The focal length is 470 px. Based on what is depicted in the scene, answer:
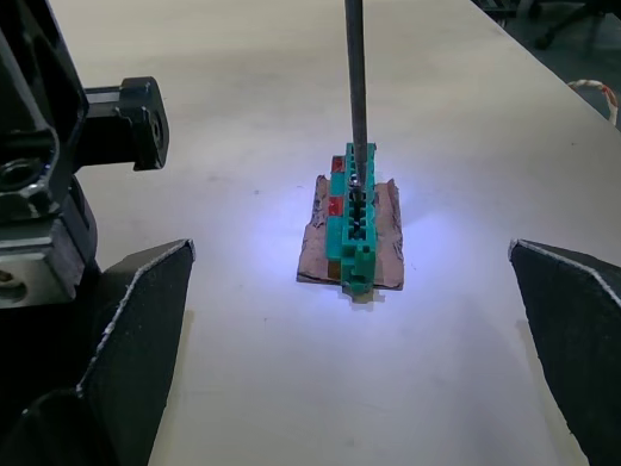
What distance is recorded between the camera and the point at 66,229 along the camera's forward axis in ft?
0.203

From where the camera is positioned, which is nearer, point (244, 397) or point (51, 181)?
point (51, 181)

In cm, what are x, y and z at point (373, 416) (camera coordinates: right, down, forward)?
(1.4, 4.0, 10.1)

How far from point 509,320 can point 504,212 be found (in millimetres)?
39

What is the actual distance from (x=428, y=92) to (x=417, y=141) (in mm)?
37

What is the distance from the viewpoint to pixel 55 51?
0.065 m

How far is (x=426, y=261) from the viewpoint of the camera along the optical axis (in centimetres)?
13.0

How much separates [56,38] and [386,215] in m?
0.099

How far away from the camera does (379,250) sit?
0.133 m

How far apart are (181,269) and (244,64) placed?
5.87 inches

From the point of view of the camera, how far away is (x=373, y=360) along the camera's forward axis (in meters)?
0.110

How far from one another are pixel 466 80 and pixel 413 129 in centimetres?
4.8

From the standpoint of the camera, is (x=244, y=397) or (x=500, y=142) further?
(x=500, y=142)

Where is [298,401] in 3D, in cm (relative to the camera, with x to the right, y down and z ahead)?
(-0.3, 3.7, 10.4)

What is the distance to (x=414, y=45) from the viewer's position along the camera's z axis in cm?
22.6

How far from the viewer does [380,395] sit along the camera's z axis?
10.4 centimetres

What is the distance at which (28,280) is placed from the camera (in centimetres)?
5.8

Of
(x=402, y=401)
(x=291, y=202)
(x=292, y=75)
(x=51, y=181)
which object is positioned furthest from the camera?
(x=292, y=75)

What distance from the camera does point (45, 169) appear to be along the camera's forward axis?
0.061 metres

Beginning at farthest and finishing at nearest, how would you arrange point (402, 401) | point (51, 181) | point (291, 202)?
point (291, 202), point (402, 401), point (51, 181)

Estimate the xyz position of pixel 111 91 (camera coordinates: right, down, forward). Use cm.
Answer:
(-3.4, -2.5, 8.0)

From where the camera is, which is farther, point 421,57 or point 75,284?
point 421,57

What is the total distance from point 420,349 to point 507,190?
6.8 cm
